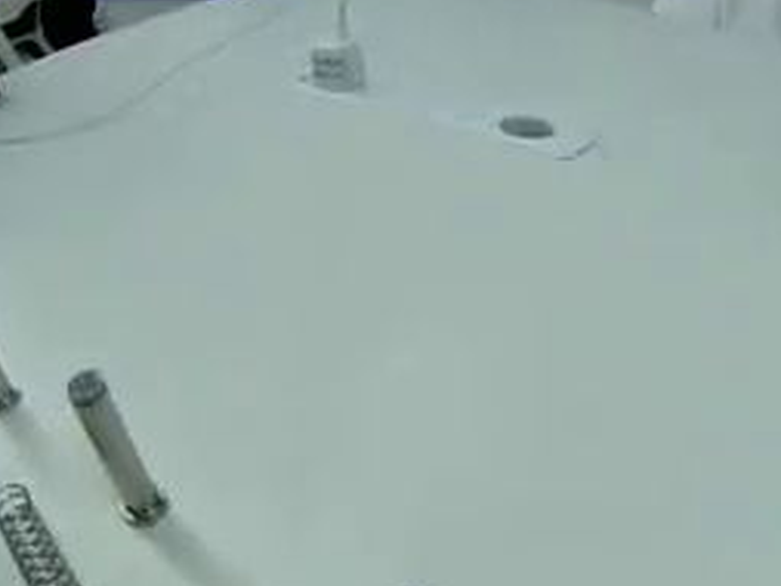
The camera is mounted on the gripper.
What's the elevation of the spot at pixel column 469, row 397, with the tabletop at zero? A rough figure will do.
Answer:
The spot at pixel column 469, row 397 is 0 mm above the tabletop.
